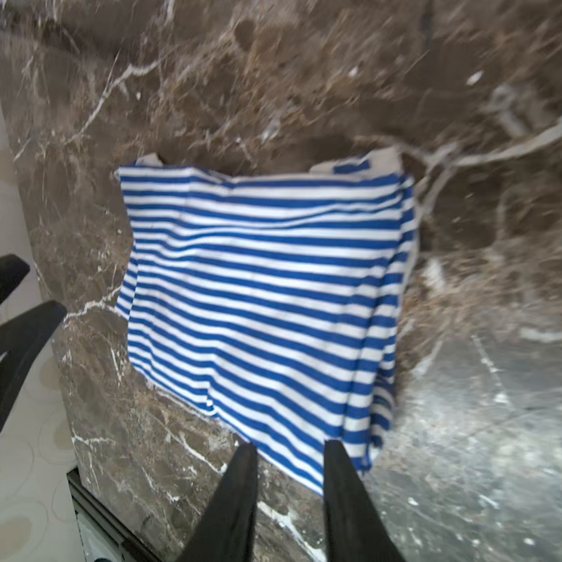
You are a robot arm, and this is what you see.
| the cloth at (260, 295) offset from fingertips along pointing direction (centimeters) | 10 |
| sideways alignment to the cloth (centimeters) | 2 to the left |
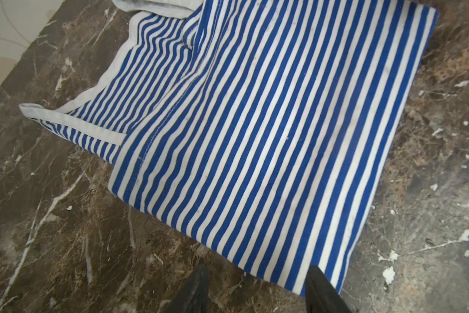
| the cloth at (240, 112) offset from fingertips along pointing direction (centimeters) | 11 |
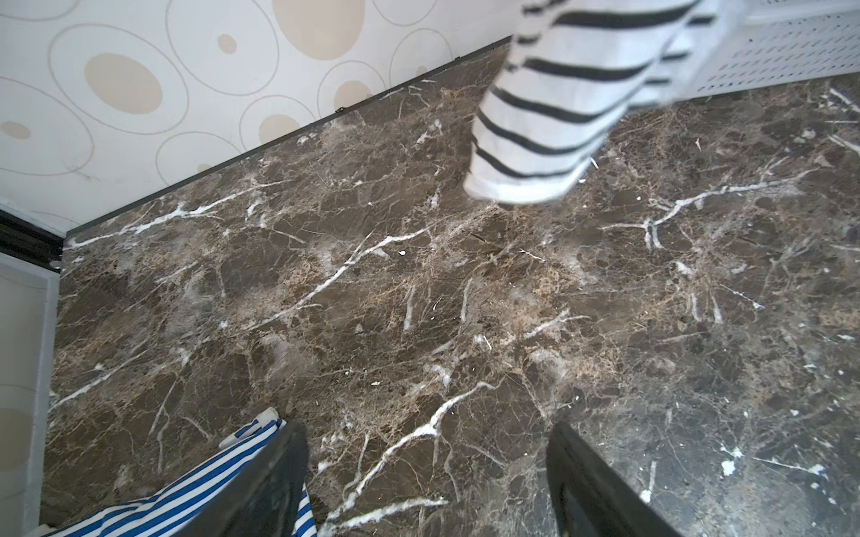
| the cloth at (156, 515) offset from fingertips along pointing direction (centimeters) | 5 |
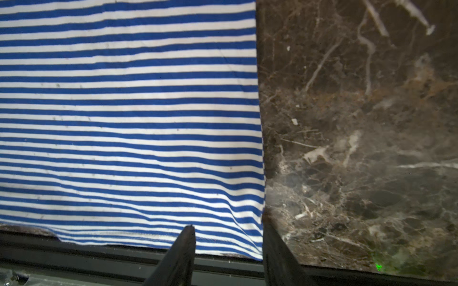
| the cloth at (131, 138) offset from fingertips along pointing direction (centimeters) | 7 |
